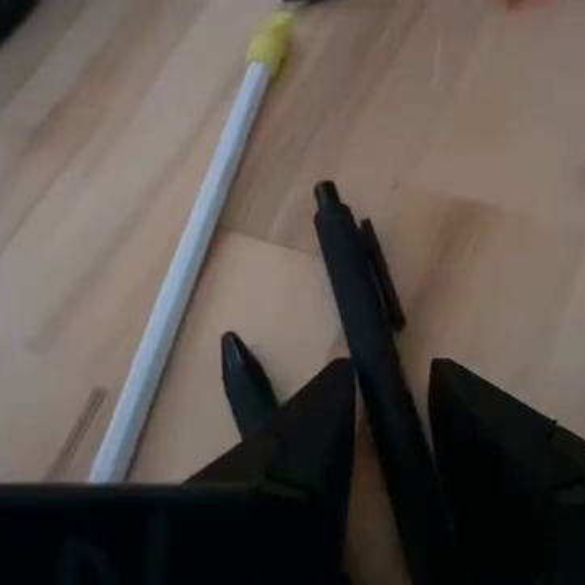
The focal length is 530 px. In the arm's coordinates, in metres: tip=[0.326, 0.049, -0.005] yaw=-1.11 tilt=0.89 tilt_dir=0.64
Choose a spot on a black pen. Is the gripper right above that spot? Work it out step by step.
Black pen: at (374, 366)
Going straight down, the gripper lands at: (401, 389)
Offset right in the picture: about -0.005 m
Offset up in the picture: about 0.004 m
Picture right, in the arm's axes = (cos(yaw), sin(yaw)) = (cos(-1.11), sin(-1.11)) = (0.445, -0.896)
Picture up, in the arm's axes = (-sin(yaw), cos(yaw)) = (0.896, 0.445)
Move = offset right * picture right + offset up * picture up = -0.005 * (0.445, -0.896) + 0.004 * (0.896, 0.445) = (0.001, 0.006) m
New position = tip + move = (0.326, 0.049) + (0.001, 0.006) = (0.327, 0.055) m
Length of the move = sqrt(0.001^2 + 0.006^2) = 0.006 m
Lined up (within 0.02 m)? 0.006 < 0.02, so yes
